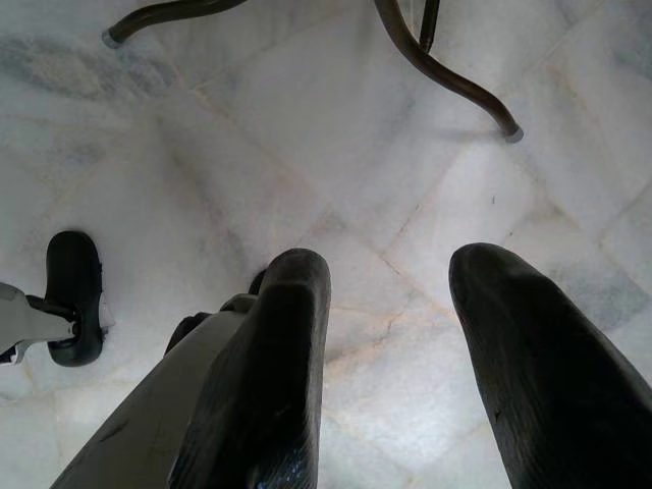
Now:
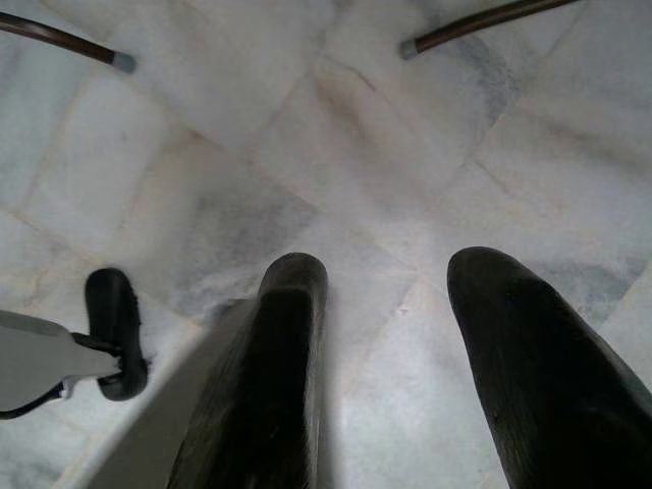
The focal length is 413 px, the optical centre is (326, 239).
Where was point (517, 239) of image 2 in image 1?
[399, 284]
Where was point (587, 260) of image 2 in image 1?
hidden
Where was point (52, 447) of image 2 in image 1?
out of view
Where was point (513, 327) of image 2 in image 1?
on the gripper
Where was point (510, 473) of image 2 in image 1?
on the gripper
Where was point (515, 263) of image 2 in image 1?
on the gripper
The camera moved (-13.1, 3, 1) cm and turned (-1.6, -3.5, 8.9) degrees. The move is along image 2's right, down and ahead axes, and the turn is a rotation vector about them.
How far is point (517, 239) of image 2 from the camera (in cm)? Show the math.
Same point in image 1: (399, 284)
Lens distortion: small
With the camera's turn undone = (399, 284) rotated by (1.6, 3.5, -8.9) degrees = (430, 259)
Shift in x = 430 - 517 = -87 px
Pixels from centre = 430 - 326 = 104 px
Depth = (focal length × move right - pixels from centre × move ahead) / shift = (413 × (-13.1) - 104 × 1) / (-87) = (-5410.3 - 104) / (-87) = -5514.3 / (-87) = 63.4 cm
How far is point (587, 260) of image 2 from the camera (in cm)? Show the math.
Same point in image 1: hidden, so can't triangulate
Depth by eye ≈ 63.5 cm
